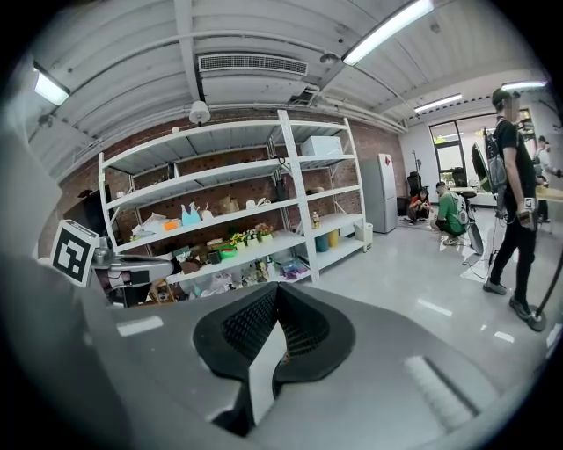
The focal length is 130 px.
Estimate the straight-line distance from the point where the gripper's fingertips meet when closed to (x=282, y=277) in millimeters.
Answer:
1410

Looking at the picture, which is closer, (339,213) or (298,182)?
(298,182)

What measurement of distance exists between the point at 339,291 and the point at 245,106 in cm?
253.6

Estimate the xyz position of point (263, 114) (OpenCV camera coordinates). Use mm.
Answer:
(-252, -1629, 1639)

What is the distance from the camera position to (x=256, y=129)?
1.19 m

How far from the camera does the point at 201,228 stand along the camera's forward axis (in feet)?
5.09

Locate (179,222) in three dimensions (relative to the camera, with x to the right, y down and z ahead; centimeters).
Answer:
(-98.3, -1.3, 110.6)

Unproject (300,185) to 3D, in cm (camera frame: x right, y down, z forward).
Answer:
(19.3, -37.1, 125.1)

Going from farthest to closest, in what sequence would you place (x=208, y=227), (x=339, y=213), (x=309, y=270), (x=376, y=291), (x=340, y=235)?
(x=340, y=235)
(x=339, y=213)
(x=208, y=227)
(x=309, y=270)
(x=376, y=291)

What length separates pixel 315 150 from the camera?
132.6 cm

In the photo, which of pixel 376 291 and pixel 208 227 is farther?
pixel 208 227

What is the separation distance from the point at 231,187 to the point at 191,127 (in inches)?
40.77

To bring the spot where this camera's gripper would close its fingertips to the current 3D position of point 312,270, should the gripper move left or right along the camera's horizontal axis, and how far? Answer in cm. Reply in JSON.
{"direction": "right", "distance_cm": 36.7}

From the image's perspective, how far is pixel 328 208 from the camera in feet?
7.13

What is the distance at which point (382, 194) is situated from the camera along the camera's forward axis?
77.66 inches

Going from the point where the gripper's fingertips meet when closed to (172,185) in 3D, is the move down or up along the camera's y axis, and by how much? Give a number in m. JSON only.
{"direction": "up", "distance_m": 0.368}

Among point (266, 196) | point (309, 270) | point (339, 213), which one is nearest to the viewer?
point (309, 270)

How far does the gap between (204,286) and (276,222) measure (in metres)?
1.26

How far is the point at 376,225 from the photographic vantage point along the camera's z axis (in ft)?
7.38

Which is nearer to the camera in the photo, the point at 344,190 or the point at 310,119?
the point at 344,190

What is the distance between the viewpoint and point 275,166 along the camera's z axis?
1.25 m

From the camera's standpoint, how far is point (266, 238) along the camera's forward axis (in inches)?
56.69

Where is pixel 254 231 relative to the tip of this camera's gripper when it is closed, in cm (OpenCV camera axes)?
(-26.9, 2.8, 129.7)

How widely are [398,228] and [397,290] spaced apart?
1.88m

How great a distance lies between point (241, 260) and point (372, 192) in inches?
96.33

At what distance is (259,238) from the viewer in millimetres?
1534

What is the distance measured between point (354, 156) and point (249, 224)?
166.0 cm
